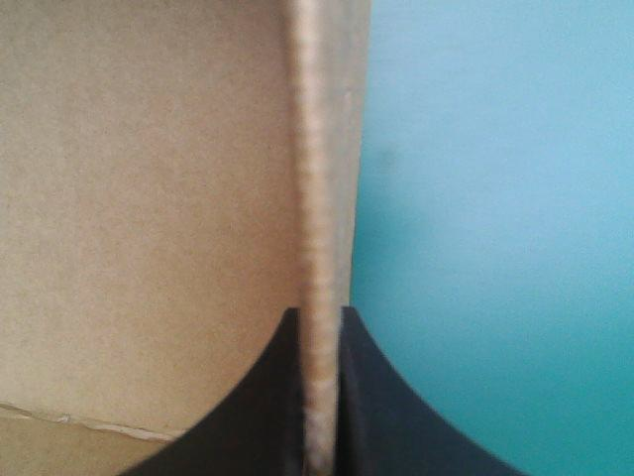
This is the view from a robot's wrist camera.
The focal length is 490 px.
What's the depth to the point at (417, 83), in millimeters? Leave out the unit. 213
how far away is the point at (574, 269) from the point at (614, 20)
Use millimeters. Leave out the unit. 107
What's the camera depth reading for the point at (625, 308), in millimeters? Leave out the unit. 220
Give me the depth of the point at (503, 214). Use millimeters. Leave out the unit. 215
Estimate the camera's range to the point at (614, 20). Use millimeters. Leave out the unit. 207
